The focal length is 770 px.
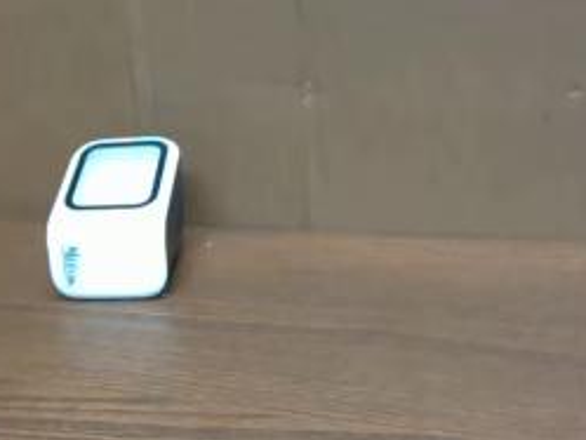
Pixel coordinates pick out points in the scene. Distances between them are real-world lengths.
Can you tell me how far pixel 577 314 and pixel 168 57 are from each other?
1.202ft

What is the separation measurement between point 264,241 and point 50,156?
0.754ft

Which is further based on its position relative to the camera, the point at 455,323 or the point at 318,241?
the point at 318,241

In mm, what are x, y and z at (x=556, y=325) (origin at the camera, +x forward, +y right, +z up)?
(495, 161, -67)

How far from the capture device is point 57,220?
21.34 inches

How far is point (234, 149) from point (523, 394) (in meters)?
0.32

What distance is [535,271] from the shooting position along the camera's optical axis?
0.57m

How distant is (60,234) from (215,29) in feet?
0.68

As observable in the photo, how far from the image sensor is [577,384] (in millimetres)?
438

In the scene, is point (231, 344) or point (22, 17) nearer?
point (231, 344)

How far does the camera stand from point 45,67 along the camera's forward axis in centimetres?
67.0

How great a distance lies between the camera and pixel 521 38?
0.56 metres

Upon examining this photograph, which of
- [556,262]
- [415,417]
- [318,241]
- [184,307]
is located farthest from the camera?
[318,241]

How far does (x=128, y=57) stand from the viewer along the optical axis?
2.112ft

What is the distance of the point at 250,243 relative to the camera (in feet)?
2.08

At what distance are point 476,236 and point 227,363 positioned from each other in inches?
10.00

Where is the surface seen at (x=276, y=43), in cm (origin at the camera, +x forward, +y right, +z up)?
(60.7, -1.5, 13.7)

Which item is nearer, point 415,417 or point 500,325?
point 415,417

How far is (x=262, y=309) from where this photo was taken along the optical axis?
529 millimetres

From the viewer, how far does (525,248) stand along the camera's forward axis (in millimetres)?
604

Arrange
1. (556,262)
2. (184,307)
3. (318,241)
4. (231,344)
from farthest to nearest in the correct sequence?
(318,241) > (556,262) > (184,307) > (231,344)

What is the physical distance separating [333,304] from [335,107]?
0.17 metres

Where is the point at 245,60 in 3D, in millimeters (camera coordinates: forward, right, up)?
(618, -40, 127)
